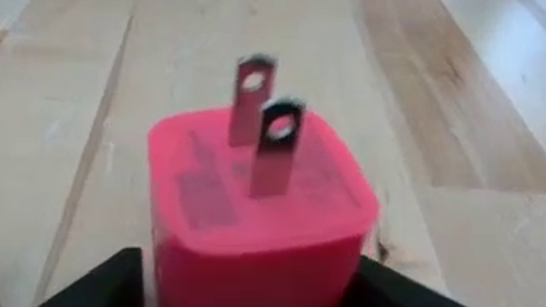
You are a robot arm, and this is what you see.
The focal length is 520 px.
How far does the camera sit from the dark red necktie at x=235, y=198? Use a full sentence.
I can't spot any dark red necktie.

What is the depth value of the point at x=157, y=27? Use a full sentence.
Measured from the camera, the point at x=157, y=27 is 8.1 in away.

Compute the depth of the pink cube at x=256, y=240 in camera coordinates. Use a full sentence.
In this image, the depth of the pink cube at x=256, y=240 is roughly 2.9 in.

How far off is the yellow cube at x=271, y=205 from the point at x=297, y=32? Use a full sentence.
I don't see any yellow cube in this image.

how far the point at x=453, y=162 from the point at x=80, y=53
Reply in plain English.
Straight-line distance, the point at x=453, y=162 to the point at x=80, y=53: 5.1 in.

